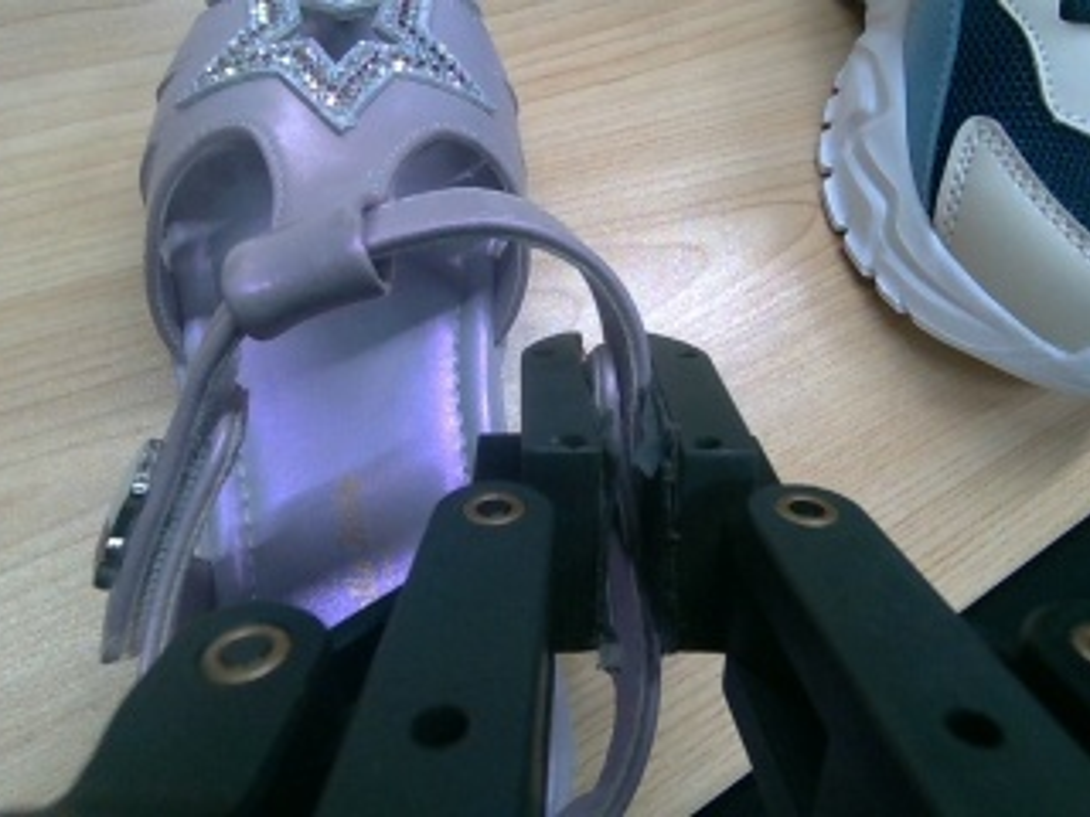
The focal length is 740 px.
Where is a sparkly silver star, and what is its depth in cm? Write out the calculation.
Position in the image: (338, 86)
Edge pixels: (206, 66), (461, 66)
Size in pixels = 461 - 206 = 255 px
True size ≈ 3.9 cm
Distance from the camera = focal length × true size / size in pixels = 740 × 3.9 / 255 = 11.3 cm
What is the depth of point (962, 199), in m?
0.16
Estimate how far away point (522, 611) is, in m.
0.06
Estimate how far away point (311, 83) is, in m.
0.11
